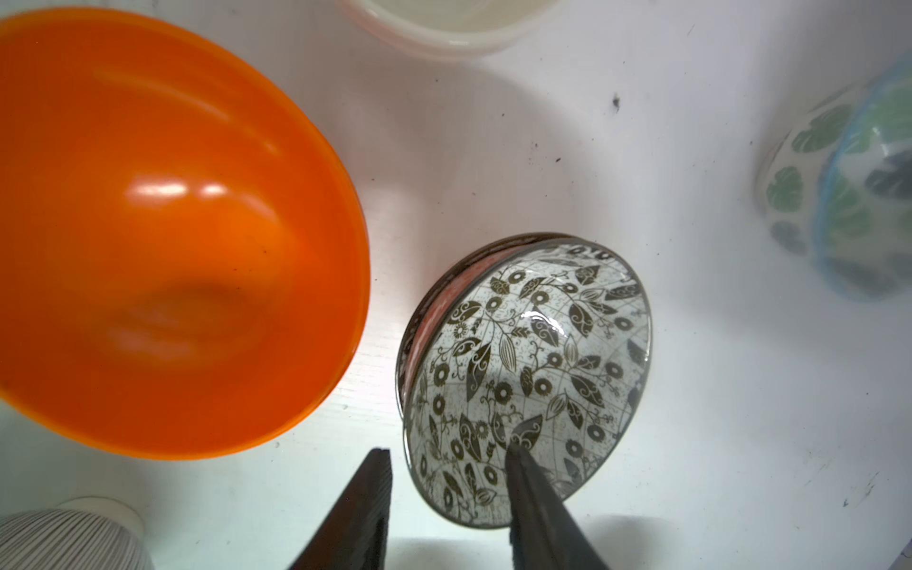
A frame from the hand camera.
With depth held fixed, what translation aligns the gripper with the orange bowl at <172, 236> in inches? Answer in a sentence.
Answer: Move the gripper 4.3 in to the left and 1.8 in up.
How much more forward travel do the fingers need to be level with the orange bowl at <172, 236> in inches? Tell me briefly.
Answer: Roughly 2.2 in.
Along the line the hand is pointing, how far ahead of the fingertips does the patterned bowl at <533, 355> lie in inches? Tell me briefly.
Answer: Close to 3.0 in.
